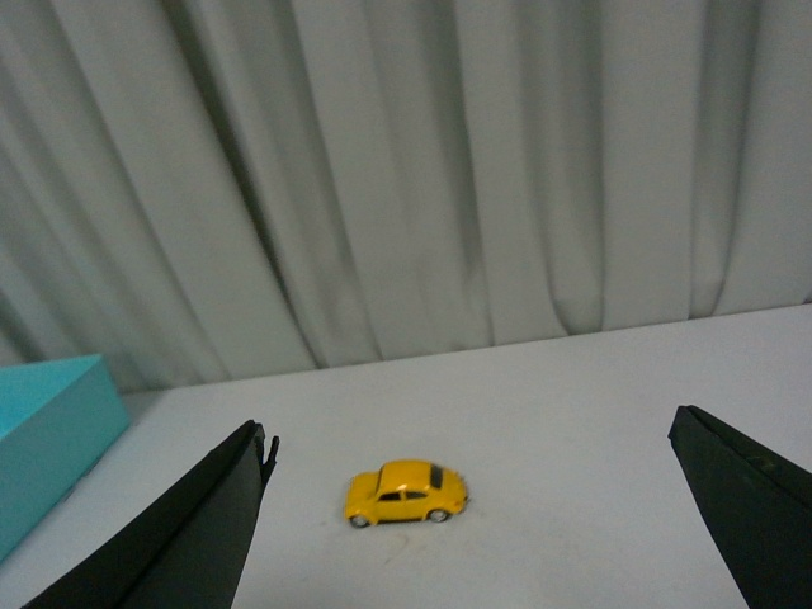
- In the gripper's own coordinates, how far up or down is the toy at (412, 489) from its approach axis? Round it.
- 26 cm down
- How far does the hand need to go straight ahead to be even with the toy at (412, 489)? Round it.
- 21 cm
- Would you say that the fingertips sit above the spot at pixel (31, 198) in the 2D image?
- no
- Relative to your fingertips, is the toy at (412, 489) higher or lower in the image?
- lower
